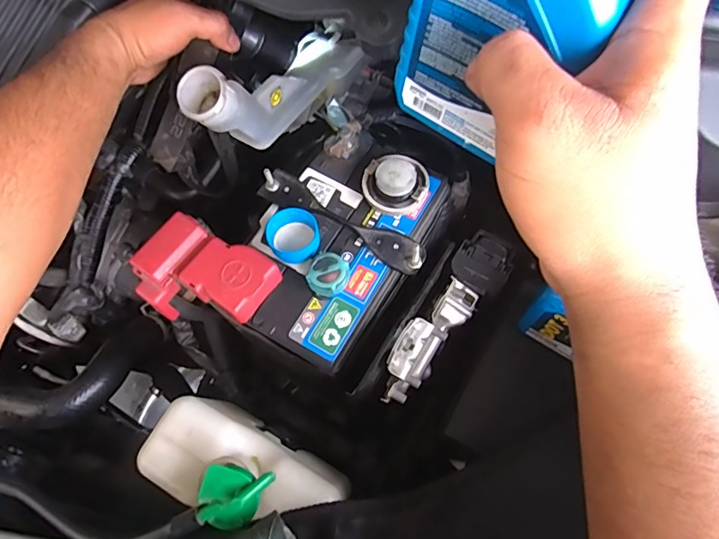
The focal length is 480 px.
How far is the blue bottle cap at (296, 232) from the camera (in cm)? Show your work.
Edges: (292, 207), (292, 264)
Physical size ≈ 4.6 cm
Size in pixels = 264 − 207 = 57 px
Distance from the camera = focal length × physical size ÷ size in pixels = 480 × 4.6 ÷ 57 = 38.7 cm
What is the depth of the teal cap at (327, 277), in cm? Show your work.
Edges: (327, 252), (327, 297)
Physical size ≈ 3.5 cm
Size in pixels = 297 − 252 = 45 px
Distance from the camera = focal length × physical size ÷ size in pixels = 480 × 3.5 ÷ 45 = 37.3 cm
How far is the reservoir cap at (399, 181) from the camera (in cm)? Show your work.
Edges: (361, 183), (429, 183)
Physical size ≈ 5.6 cm
Size in pixels = 429 − 361 = 68 px
Distance from the camera = focal length × physical size ÷ size in pixels = 480 × 5.6 ÷ 68 = 39.5 cm
